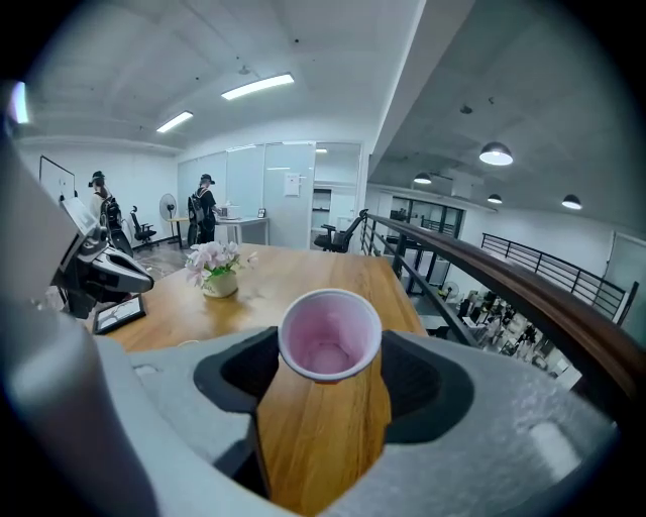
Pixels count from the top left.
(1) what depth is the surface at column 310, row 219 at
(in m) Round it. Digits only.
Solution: 3.2
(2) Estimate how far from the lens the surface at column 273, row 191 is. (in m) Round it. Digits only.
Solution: 3.1
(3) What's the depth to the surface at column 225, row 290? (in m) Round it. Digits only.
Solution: 0.4
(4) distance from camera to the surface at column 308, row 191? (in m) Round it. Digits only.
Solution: 3.0
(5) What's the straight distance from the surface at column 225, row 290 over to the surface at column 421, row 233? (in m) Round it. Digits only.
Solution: 0.9
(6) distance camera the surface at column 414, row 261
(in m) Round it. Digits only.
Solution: 5.9
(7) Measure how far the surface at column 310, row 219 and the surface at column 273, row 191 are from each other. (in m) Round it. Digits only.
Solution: 1.0
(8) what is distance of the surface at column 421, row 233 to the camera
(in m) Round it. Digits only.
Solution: 0.7
